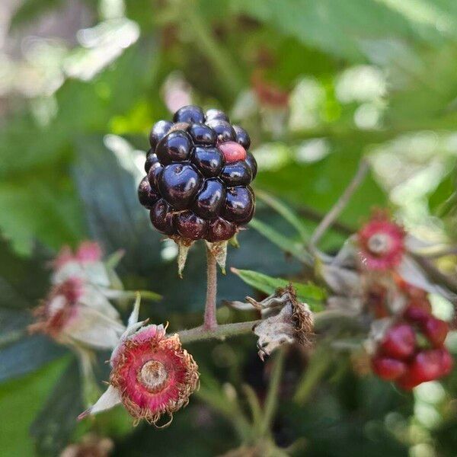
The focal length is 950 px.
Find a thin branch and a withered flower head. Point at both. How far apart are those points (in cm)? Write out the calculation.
Thin branch: pixel (247, 328), depth ≈ 13.3 cm
Withered flower head: pixel (148, 373), depth ≈ 13.3 cm
Gap in the image plane ≈ 1.5 cm
Depth gap = 13.3 − 13.3 = 0.0 cm
Total distance = √(gap in the image plane² + depth gap²) = √(1.5² + 0.0²) = 1.5 cm
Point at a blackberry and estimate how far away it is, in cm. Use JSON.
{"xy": [199, 177], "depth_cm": 13.3}
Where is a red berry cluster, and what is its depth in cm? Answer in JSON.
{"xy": [413, 345], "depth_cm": 15.3}
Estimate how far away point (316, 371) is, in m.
0.18
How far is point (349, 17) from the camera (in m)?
0.20
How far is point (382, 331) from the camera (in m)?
0.15
